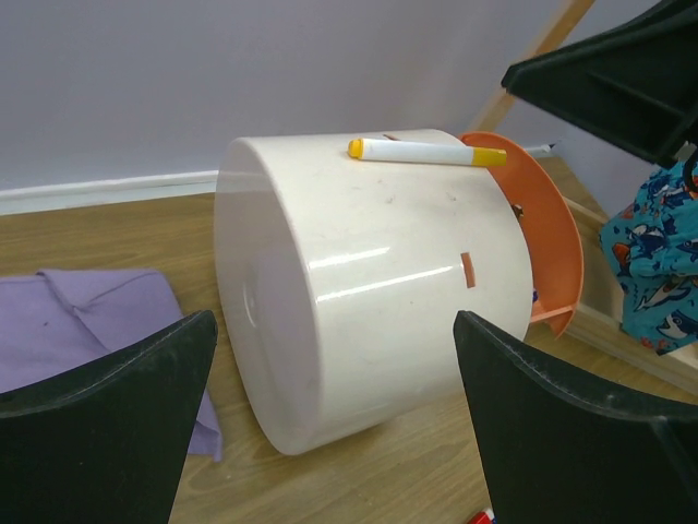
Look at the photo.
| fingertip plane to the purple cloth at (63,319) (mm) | 116 |
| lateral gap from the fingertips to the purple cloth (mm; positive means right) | -239 |
